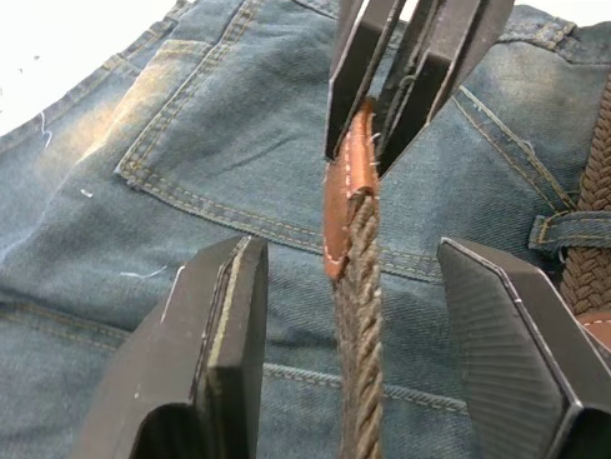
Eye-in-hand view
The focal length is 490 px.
Is the denim shorts at column 100, row 191 further back in the scene than pixel column 429, row 70?
Yep.

How far from the camera would you say pixel column 19, row 244 is?
197 millimetres.

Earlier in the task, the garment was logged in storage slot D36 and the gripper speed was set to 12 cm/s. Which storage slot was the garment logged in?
The garment was logged in storage slot D36.

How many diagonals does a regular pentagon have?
A regular pentagon has five diagonals.

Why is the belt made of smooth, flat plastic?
It isn't; it's braided, with a leather tip

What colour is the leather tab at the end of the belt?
Reddish brown

what is distance of pixel column 98, row 289 to the camera
191 millimetres.

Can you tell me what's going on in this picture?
Dark gripper fingers are holding the leather tip of a brown braided belt above a piece of faded blue denim clothing.

